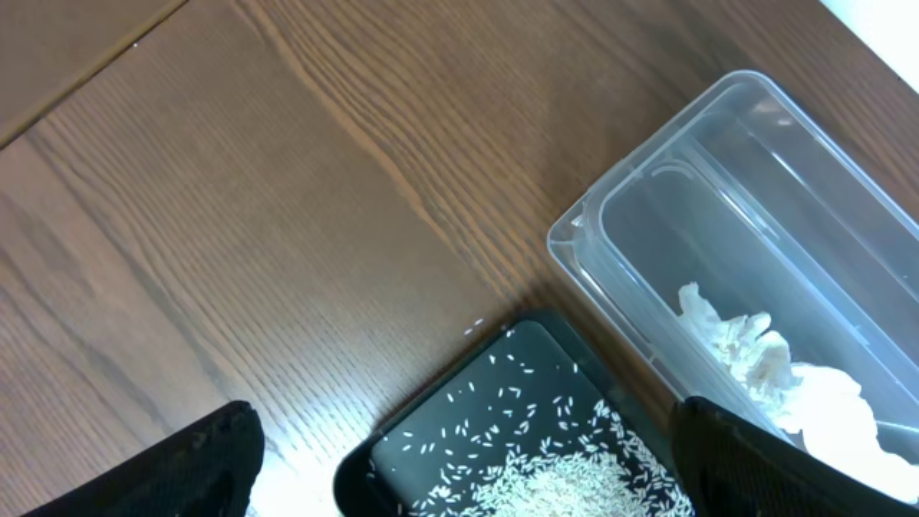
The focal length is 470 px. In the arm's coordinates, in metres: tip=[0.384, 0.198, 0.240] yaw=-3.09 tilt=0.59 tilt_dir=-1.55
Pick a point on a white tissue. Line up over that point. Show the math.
White tissue: pixel (806, 394)
Going straight down, the gripper lands at: (453, 349)
Gap right in the image ≈ 0.227 m
Gap up in the image ≈ -0.024 m
Image right, in the arm's axes = (cos(yaw), sin(yaw)) = (cos(-3.09), sin(-3.09)) = (-0.999, -0.052)
Image up, in the arm's axes = (-sin(yaw), cos(yaw)) = (0.052, -0.999)
Move = gap right * image right + gap up * image up = 0.227 * (-0.999, -0.052) + (-0.024) * (0.052, -0.999) = (-0.228, 0.012) m
New position = tip + move = (0.384, 0.198) + (-0.228, 0.012) = (0.156, 0.210) m
Distance to move = sqrt((-0.228)^2 + 0.012^2) = 0.228 m
Lined up to begin with (within 0.02 m)? 0.228 >= 0.02, so no
